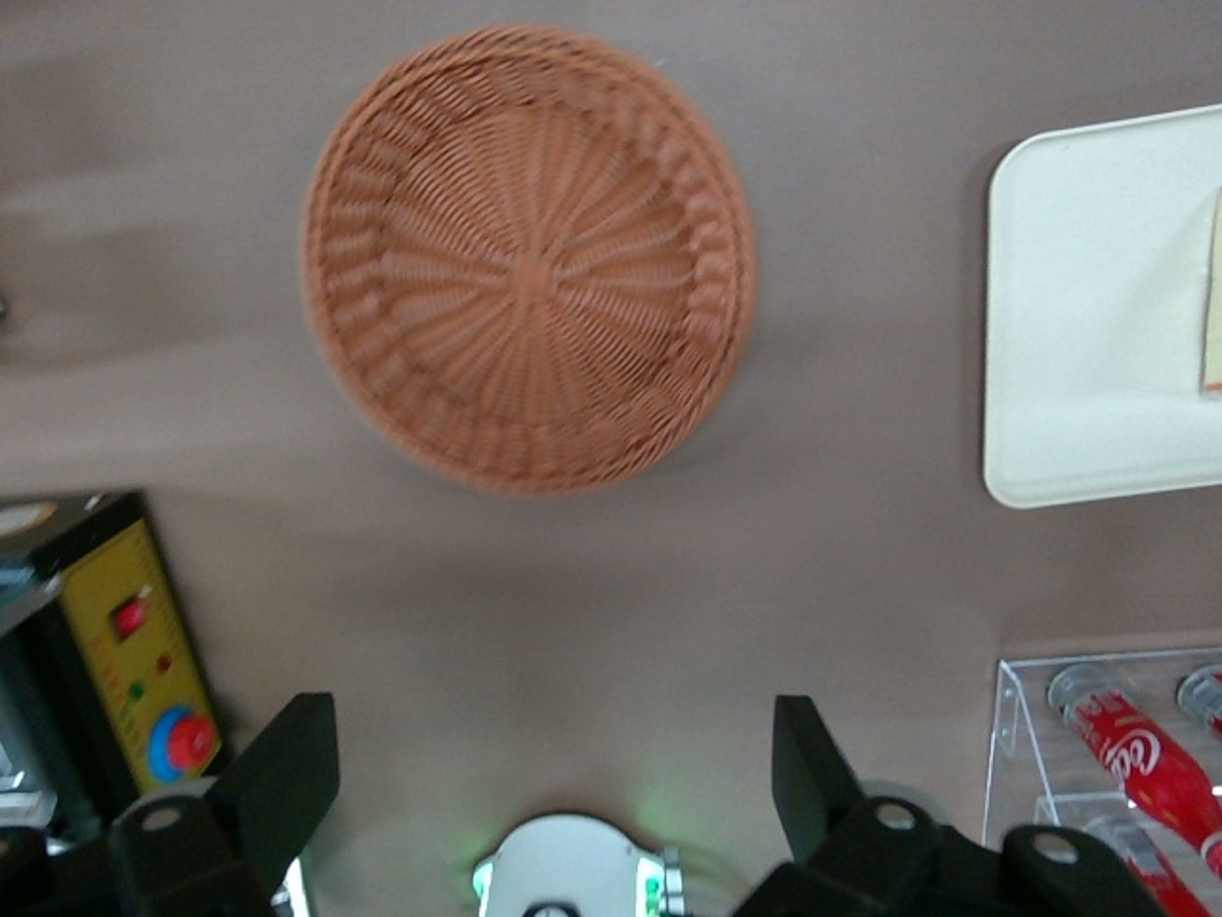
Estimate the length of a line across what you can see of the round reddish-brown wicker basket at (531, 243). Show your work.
Actual size ≈ 28.7 cm
Opposite edges: (306, 259), (753, 259)
Apparent size = 753 - 306 = 447 px
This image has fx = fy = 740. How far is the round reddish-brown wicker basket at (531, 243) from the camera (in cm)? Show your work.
Depth = focal length · actual size / apparent size = 740 · 28.7 / 447 = 47.5 cm
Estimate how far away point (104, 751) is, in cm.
54.7
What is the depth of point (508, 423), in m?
0.55
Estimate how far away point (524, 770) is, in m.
0.69
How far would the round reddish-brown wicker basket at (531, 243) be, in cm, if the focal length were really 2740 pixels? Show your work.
Depth = focal length · actual size / apparent size = 2740 · 28.7 / 447 = 175.9 cm
